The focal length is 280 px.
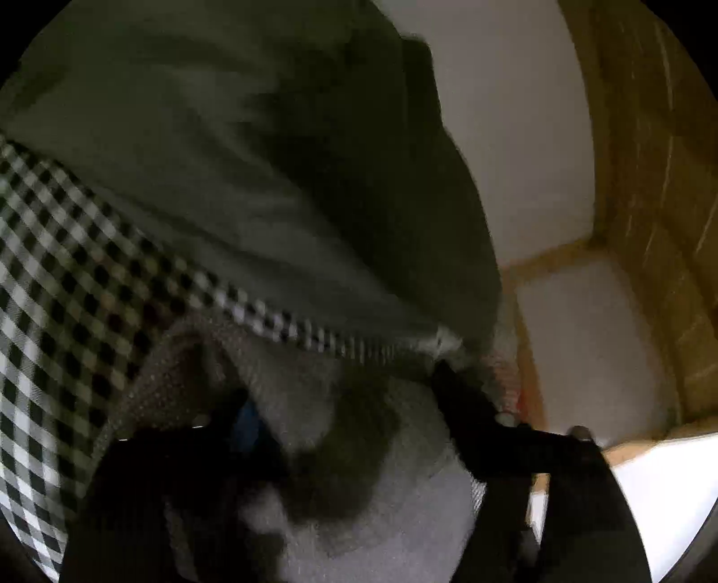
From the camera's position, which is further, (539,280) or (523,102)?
(539,280)

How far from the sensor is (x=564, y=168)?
762 millimetres

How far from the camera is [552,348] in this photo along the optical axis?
1055mm

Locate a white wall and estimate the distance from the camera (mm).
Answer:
[515, 125], 668 mm

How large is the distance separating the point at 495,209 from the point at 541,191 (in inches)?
8.96

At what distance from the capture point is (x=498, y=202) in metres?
0.94

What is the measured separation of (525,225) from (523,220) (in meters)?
0.04

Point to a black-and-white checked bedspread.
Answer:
(58, 288)

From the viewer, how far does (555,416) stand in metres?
0.90

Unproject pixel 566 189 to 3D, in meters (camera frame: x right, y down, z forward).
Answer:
(0.888, -0.461, 0.840)

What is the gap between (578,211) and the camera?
92.4 cm

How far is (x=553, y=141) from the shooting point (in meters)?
0.68

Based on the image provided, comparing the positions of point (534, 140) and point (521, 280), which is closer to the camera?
point (534, 140)

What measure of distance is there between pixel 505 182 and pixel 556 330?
755 mm

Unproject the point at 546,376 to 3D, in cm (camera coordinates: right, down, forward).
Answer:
(87.5, 35.8, 101.3)

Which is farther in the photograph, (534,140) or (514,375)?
(514,375)

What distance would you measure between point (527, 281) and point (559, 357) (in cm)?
43.6

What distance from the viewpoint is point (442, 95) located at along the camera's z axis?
62.6 cm

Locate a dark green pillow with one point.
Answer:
(278, 147)

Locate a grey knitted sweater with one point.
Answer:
(395, 516)

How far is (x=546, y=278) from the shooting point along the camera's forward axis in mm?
1210
